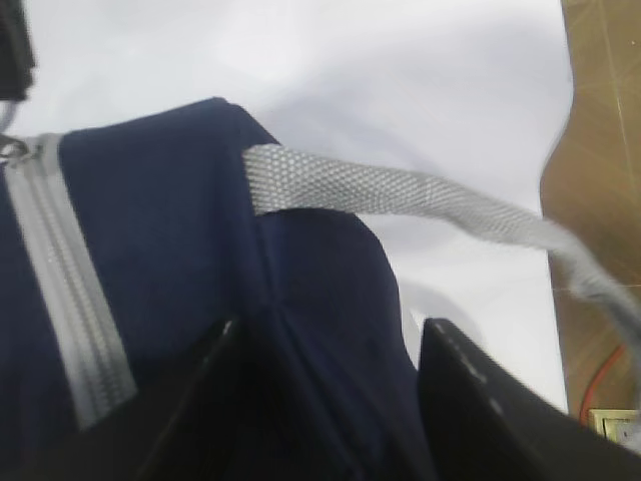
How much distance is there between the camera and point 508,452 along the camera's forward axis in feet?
0.225

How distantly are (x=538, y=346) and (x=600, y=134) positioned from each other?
2.999 feet

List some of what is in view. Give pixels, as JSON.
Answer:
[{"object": "grey handle", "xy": [401, 195]}]

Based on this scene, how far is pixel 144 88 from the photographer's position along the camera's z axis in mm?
412

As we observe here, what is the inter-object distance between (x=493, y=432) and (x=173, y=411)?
0.049 m

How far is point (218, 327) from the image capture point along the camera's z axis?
0.361 feet

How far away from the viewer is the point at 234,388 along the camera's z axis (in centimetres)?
11.1

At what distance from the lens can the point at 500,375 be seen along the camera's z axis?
0.090m

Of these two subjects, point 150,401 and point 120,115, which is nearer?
point 150,401

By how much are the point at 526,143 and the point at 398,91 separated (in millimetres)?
89

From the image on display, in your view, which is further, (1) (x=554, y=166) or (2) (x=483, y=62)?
(1) (x=554, y=166)

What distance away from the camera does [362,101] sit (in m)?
0.336

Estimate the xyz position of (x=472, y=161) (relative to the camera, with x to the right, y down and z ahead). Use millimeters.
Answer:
(91, -38, 298)

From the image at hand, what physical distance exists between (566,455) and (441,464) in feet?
0.137

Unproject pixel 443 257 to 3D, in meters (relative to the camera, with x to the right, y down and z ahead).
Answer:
(0.072, 0.019, 0.290)

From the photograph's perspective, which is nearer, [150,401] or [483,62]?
[150,401]

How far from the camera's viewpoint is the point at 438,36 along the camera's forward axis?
32.7 cm

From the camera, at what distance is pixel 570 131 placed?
103.7cm
